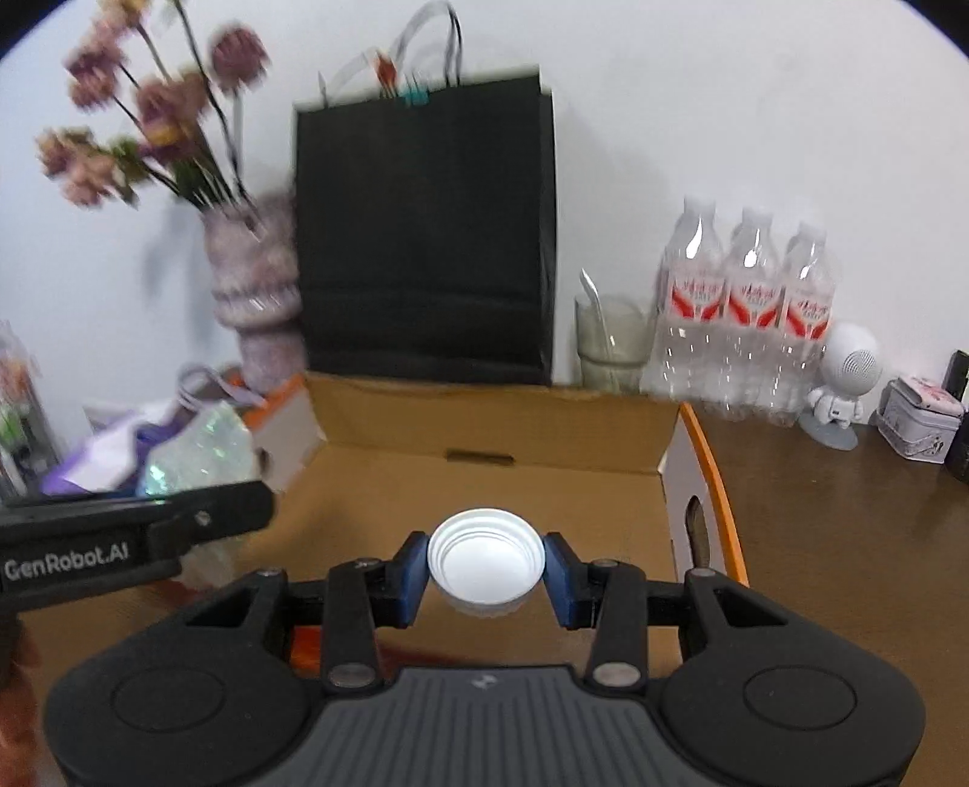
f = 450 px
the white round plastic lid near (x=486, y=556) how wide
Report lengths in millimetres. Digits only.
32

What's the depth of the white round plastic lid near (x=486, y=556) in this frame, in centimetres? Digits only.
12.2

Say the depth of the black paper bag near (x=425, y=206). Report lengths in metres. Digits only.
0.355

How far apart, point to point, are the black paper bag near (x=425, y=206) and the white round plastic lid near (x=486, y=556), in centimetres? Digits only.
33.5

